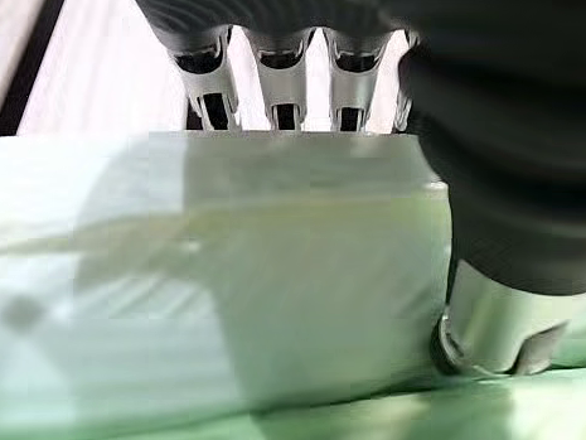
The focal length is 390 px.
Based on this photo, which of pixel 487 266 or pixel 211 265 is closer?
pixel 487 266

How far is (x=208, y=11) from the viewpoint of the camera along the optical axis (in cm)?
7.7

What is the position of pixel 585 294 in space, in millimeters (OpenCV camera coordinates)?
(52, 13, 66)

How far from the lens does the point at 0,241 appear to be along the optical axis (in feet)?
0.27

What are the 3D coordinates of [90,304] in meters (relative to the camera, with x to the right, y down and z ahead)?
(-0.040, 0.017, 0.081)

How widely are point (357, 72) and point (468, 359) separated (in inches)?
3.63

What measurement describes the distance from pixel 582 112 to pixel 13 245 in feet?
0.34

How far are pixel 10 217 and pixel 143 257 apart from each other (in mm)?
27

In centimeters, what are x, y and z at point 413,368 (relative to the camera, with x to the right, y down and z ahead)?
(2.7, 3.3, 8.5)

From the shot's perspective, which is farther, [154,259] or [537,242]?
[154,259]

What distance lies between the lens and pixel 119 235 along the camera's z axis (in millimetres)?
85

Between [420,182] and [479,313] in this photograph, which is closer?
[479,313]

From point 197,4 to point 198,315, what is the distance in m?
0.06

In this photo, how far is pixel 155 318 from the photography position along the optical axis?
8.1cm

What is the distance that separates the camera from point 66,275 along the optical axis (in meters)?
0.08

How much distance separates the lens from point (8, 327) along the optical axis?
0.255ft

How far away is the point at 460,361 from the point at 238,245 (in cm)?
5.5

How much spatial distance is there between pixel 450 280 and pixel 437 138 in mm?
29

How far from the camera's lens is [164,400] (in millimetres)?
75

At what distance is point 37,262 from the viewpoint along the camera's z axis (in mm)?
85

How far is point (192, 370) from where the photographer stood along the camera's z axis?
0.08 meters
